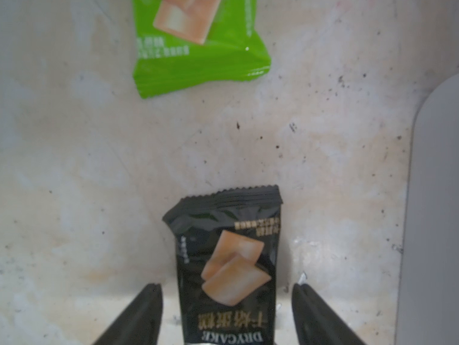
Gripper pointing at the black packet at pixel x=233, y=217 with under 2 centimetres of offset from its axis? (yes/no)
no
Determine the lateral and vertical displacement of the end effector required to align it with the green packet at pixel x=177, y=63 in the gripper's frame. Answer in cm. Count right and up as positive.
[-1.5, 8.7]
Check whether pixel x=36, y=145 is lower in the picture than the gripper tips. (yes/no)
no
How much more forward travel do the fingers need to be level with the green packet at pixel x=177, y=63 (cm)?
1.8
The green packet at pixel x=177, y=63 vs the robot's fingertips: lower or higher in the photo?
higher
